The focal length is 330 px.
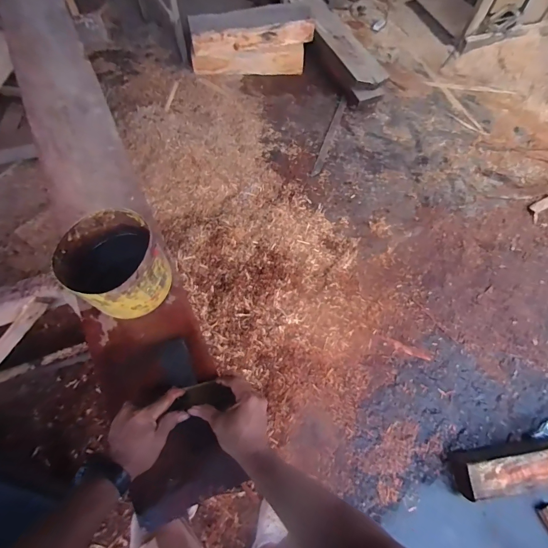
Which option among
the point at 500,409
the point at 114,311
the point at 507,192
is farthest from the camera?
the point at 507,192

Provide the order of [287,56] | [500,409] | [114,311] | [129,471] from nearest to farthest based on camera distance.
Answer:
[129,471]
[114,311]
[500,409]
[287,56]

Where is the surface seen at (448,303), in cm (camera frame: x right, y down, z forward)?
(87.6, 15.0, 165.8)

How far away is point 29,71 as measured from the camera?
97.8cm

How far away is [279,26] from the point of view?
2166 millimetres

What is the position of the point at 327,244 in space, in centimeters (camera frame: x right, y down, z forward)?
(28.3, -15.5, 174.6)

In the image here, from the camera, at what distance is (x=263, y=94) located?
2297 millimetres

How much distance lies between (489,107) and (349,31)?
43.51 inches

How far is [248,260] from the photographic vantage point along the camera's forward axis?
1.571m

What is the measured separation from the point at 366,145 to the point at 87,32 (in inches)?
61.93

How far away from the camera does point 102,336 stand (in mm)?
668

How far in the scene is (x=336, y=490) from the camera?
128.8cm

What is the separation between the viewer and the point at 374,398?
1441 mm

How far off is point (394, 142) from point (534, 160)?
0.876m

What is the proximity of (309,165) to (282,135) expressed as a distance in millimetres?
305

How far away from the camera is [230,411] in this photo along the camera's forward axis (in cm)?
53.3

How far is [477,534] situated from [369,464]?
1.515 feet

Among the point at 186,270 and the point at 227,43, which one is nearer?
the point at 186,270

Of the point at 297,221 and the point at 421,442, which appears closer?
the point at 421,442

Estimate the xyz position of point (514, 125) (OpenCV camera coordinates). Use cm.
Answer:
(164.2, -101.3, 224.6)

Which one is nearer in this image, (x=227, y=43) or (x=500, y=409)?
(x=500, y=409)

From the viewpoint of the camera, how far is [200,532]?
46.87 inches

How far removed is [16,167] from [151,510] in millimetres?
2179
